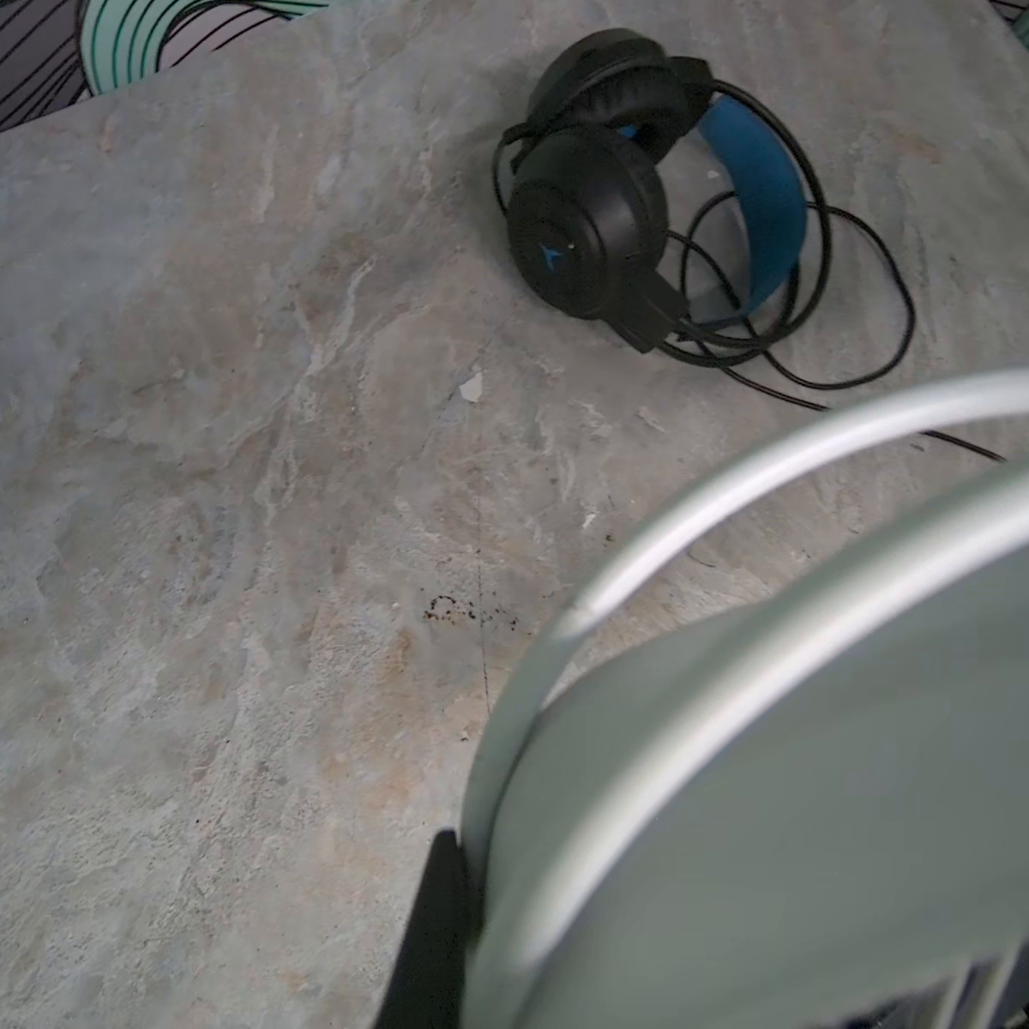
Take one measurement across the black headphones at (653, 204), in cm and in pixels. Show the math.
Real size ~ 19.3 cm
Opposite edges: (569, 313), (741, 90)
Size in the image = sqrt((741 - 569)**2 + (313 - 90)**2) = 282 px
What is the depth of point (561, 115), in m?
0.340
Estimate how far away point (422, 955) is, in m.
0.065
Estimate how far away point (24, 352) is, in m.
0.373
